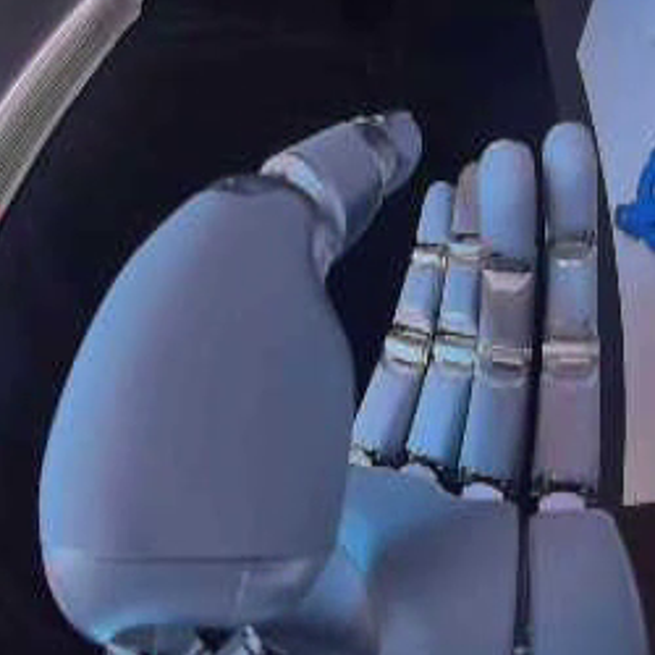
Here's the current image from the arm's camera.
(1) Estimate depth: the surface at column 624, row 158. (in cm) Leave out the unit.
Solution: 22
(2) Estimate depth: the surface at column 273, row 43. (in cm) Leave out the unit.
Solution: 95
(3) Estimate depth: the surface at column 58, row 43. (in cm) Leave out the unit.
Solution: 93
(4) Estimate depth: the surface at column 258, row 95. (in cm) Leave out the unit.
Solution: 89
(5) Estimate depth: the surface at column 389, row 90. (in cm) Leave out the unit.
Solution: 83
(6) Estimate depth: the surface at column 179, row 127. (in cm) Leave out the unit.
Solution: 90
